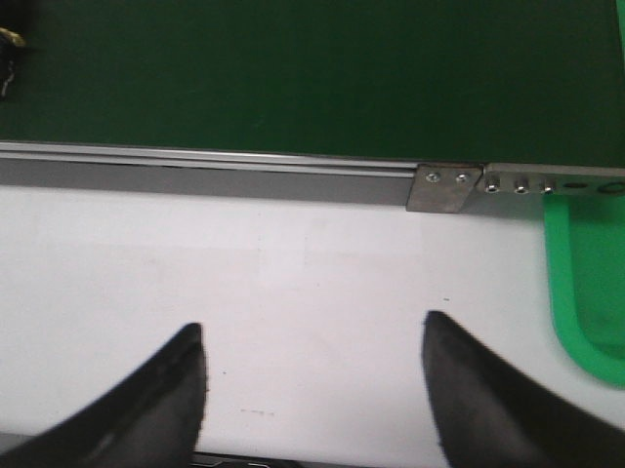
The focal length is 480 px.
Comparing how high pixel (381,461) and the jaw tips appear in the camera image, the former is lower.
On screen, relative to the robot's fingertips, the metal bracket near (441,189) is higher.
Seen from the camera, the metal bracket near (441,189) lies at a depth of 28.2 cm.
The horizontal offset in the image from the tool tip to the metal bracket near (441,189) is 7.3 cm to the right.
